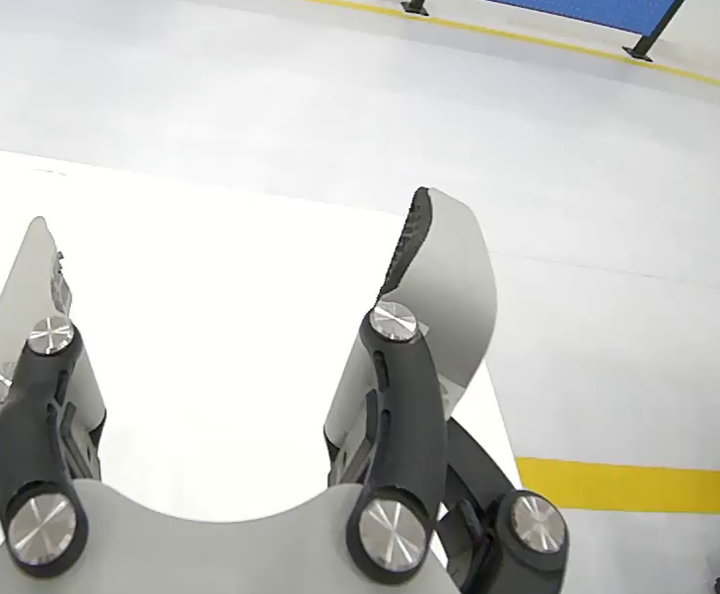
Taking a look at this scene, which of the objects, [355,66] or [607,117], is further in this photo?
[607,117]

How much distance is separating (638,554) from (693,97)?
2625 mm

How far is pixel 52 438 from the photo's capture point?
0.069 meters

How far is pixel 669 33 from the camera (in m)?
2.866

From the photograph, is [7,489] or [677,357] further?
[677,357]

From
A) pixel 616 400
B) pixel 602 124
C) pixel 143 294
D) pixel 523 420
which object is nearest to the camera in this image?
pixel 143 294

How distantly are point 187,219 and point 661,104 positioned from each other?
294.5cm

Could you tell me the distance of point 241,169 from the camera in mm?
1417

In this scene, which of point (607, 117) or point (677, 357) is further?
point (607, 117)

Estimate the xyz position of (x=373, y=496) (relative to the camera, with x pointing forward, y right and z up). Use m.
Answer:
(0.072, 0.001, -0.027)

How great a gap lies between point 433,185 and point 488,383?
1344mm

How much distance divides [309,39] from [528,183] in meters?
1.138

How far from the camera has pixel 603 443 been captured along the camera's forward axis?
1277mm

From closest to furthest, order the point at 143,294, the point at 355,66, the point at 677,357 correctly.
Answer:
the point at 143,294 < the point at 677,357 < the point at 355,66

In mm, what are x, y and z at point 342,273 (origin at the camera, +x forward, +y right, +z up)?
(395, -19, 15)

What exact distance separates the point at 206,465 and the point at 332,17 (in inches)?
97.58

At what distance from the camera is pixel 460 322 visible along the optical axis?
0.107 m

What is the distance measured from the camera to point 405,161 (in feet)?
5.543

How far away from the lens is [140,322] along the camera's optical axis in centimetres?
31.4

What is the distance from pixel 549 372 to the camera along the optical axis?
1341 mm

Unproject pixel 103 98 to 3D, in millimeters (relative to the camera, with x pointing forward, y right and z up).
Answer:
(1413, -891, 668)

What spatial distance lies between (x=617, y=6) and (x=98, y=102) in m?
2.846

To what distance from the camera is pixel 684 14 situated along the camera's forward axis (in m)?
2.779
